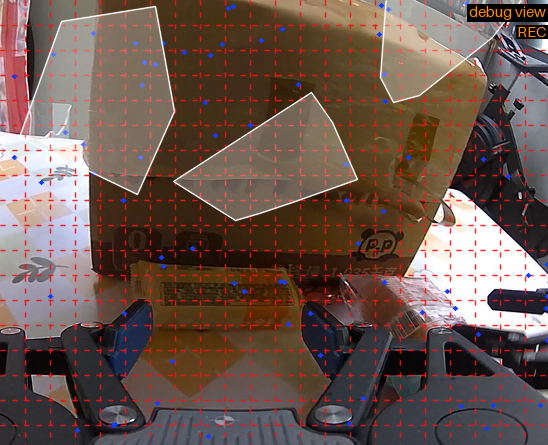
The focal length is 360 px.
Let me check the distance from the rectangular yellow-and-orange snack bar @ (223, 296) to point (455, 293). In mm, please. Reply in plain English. Estimated: 273mm.
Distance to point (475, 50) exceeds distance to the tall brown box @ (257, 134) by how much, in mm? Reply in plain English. Around 1416mm deeper.
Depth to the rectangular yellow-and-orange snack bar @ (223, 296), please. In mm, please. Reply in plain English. Its depth is about 244mm.
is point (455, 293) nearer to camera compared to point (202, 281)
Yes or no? No
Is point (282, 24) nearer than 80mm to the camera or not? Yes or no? No
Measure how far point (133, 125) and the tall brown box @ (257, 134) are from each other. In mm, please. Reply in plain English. About 77mm, straight-line.
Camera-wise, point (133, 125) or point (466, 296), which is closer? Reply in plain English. Point (133, 125) is closer.
